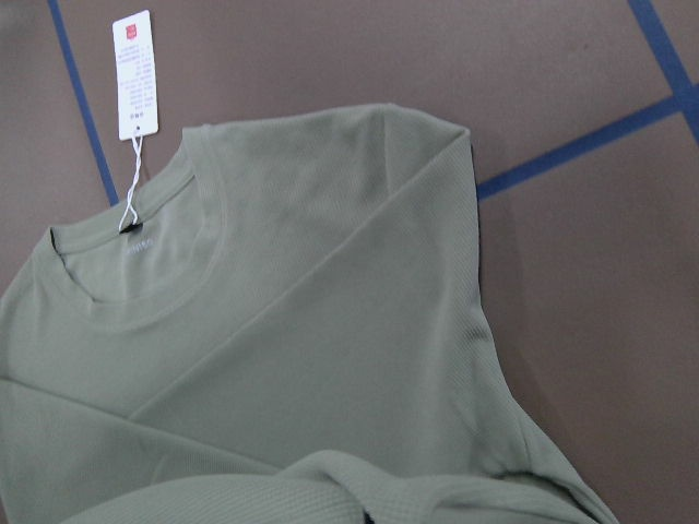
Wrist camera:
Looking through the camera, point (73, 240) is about 17.2 inches away.
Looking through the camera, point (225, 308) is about 14.8 inches away.
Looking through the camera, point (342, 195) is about 13.5 inches away.
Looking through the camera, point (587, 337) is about 11.5 inches away.
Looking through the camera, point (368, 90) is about 13.4 inches away.
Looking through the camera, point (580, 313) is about 11.5 inches away.
